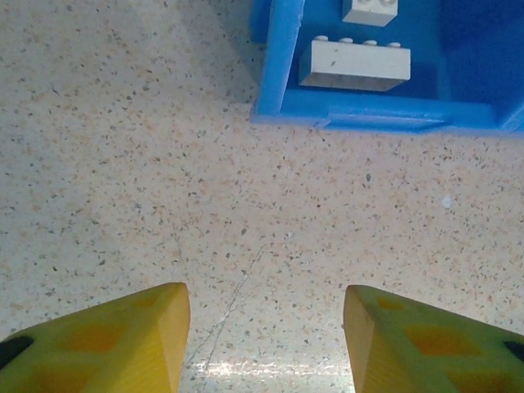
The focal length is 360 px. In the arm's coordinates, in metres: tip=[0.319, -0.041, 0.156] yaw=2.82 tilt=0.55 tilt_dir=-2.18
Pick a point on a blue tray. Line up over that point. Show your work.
Blue tray: at (474, 21)
Where the gripper would land: (228, 235)
Error right in the image ≈ 0.153 m
Error up in the image ≈ 0.139 m
Image right, in the arm's axes = (cos(yaw), sin(yaw)) = (cos(2.82), sin(2.82)) = (-0.949, 0.316)
Image up, in the arm's axes = (-sin(yaw), cos(yaw)) = (-0.316, -0.949)
Move = error right · image right + error up · image up = 0.153 · (-0.949, 0.316) + 0.139 · (-0.316, -0.949) = (-0.189, -0.084) m
Target = tip + move = (0.319, -0.041) + (-0.189, -0.084) = (0.130, -0.125) m
Length of the move = √((-0.189)² + (-0.084)²) = 0.207 m
Lined up already (within 0.02 m)? 0.207 ≥ 0.02, so no
